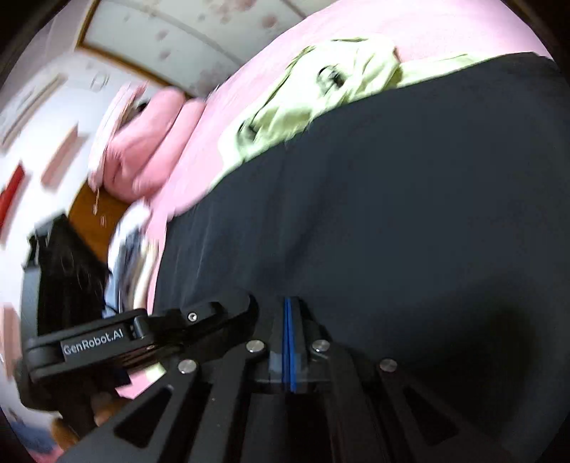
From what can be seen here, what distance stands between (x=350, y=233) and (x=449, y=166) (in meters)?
0.071

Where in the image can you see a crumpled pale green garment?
[302, 106]

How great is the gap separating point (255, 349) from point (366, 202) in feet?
0.320

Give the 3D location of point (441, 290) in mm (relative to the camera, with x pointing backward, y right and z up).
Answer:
(-81, 71, -21)

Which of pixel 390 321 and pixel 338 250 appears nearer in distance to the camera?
pixel 390 321

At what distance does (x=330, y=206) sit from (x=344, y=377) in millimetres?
102

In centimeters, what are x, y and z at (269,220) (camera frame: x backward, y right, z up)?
(-17.0, -1.4, 1.9)

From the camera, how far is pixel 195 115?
1030 mm

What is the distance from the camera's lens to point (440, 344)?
7.7 centimetres

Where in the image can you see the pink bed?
[391, 29]

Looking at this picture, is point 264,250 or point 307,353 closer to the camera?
point 307,353

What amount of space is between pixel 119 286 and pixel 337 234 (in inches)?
21.48

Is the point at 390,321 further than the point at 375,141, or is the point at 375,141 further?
the point at 375,141

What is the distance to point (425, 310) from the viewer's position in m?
0.084

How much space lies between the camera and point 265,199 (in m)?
0.183

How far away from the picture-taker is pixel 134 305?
0.436m

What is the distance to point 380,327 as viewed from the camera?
0.321ft

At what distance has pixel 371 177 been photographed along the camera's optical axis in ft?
0.401

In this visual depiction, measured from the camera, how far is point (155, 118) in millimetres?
862
